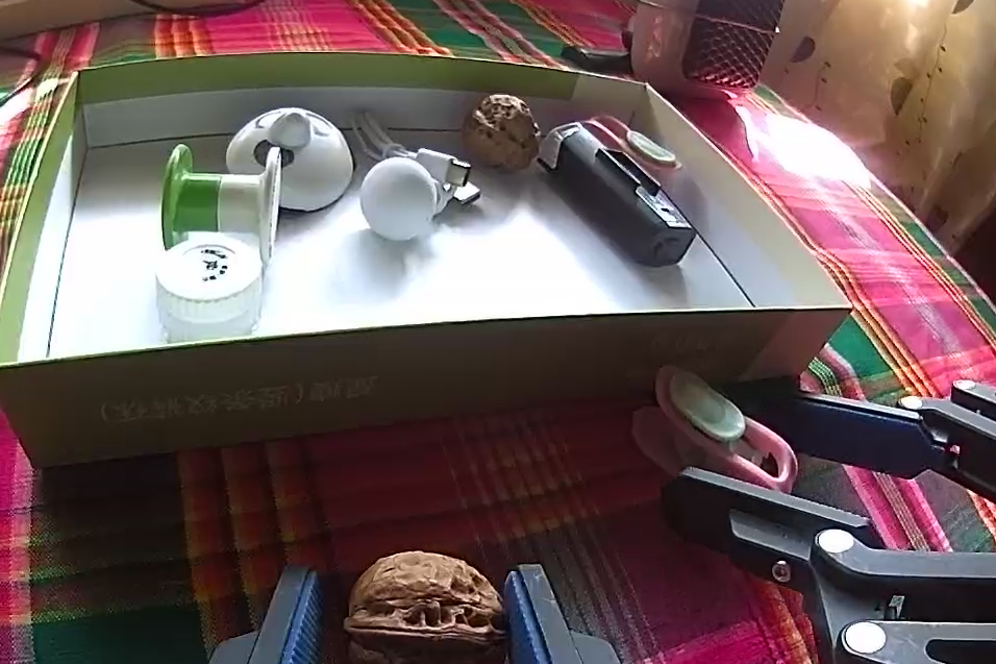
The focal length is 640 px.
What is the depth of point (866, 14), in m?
0.49
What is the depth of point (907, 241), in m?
0.31
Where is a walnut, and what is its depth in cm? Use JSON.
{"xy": [428, 626], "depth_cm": 10.6}
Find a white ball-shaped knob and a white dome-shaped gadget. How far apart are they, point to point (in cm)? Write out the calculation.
White ball-shaped knob: pixel (399, 194), depth: about 18.3 cm
White dome-shaped gadget: pixel (318, 166), depth: about 19.1 cm
Gap across the image: about 2.9 cm
Depth gap = 19.1 - 18.3 = 0.8 cm
Straight-line distance = sqrt(gap across the image^2 + depth gap^2) = sqrt(2.9^2 + 0.8^2) = 3.0 cm
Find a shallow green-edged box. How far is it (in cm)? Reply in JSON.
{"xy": [388, 326], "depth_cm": 12.4}
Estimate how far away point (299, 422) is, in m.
0.14
